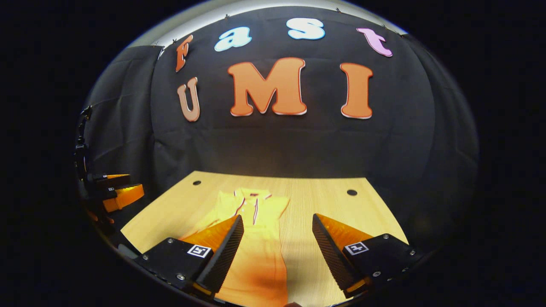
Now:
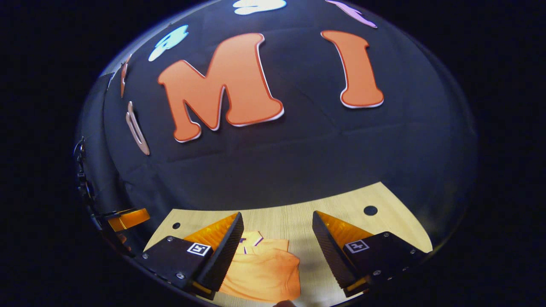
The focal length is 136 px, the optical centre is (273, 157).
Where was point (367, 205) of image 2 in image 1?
[350, 189]
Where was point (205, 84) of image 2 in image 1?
[264, 84]
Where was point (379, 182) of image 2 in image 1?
[364, 178]
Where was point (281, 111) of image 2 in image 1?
[305, 110]
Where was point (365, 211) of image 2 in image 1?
[348, 192]
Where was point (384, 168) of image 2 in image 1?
[366, 165]
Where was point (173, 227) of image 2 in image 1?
[193, 183]
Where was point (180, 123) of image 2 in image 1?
[239, 103]
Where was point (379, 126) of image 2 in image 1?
[366, 132]
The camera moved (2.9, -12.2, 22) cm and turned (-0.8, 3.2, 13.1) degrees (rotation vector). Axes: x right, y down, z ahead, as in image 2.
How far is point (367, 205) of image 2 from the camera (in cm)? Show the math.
Match in image 1: (350, 189)
Lens distortion: too large to triangulate
Estimated depth ~ 38.3 cm
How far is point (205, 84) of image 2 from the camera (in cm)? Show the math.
Match in image 1: (264, 84)
Lens distortion: too large to triangulate
Estimated depth ~ 27.7 cm
